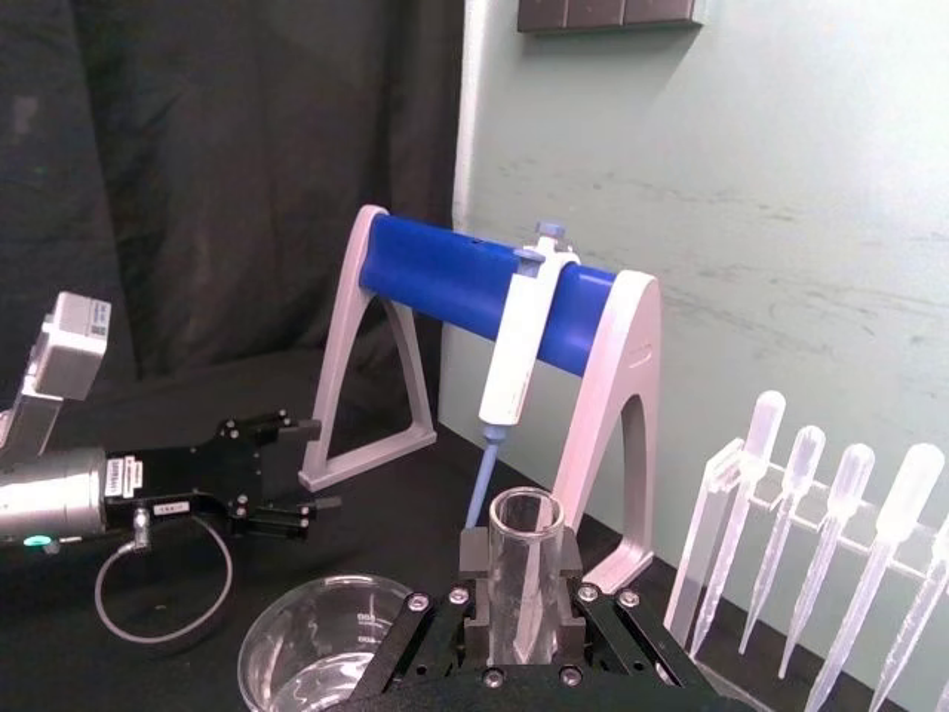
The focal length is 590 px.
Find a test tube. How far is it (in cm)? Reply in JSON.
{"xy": [525, 518], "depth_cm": 14.5}
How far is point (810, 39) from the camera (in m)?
0.606
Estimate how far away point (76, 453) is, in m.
0.373
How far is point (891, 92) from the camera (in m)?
0.569
